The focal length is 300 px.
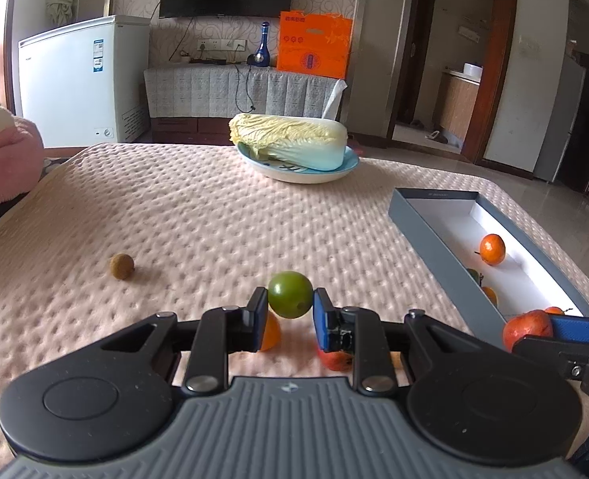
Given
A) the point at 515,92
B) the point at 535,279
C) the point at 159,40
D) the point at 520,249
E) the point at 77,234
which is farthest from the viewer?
the point at 515,92

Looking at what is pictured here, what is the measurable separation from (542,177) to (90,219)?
3.849m

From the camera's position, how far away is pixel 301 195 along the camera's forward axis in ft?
1.376

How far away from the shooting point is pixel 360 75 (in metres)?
1.884

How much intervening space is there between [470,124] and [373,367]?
303.8 centimetres

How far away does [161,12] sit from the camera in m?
1.480

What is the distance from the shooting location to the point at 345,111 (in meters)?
2.049

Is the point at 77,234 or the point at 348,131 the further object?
the point at 348,131

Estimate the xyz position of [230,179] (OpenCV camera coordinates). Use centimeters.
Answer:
(-9.6, -9.1, 43.7)

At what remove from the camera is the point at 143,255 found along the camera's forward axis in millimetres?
279

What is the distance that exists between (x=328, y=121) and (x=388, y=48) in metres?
1.873

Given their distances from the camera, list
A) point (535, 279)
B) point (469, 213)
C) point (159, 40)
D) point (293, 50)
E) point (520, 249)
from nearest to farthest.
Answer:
point (535, 279) → point (520, 249) → point (469, 213) → point (293, 50) → point (159, 40)

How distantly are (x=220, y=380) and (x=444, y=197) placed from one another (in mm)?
431

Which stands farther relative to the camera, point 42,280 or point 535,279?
point 535,279

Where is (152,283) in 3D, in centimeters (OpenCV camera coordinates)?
(-13.1, 4.2, 25.2)

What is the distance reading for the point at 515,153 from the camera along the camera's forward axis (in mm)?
2268

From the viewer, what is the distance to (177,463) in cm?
3.7

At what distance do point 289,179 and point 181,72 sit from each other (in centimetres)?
156.2

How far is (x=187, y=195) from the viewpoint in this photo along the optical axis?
15.08 inches

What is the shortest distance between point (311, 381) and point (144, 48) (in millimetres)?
2226

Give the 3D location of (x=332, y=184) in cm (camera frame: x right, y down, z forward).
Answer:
(6.0, -8.7, 46.0)

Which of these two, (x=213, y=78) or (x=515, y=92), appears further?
(x=515, y=92)

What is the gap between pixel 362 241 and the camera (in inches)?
13.57
